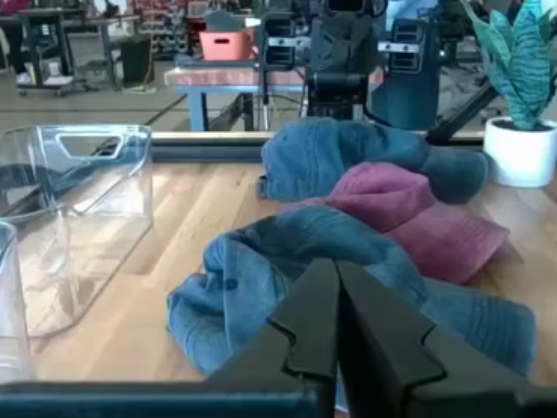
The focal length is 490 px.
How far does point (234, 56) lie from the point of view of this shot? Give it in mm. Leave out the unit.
1766
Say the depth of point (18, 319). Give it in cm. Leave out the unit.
34.8
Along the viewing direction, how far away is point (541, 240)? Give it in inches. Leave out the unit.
19.6
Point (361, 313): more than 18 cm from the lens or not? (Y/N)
N
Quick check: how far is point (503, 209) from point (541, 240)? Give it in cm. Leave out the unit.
8.3
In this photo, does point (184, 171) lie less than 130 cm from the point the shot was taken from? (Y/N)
Y
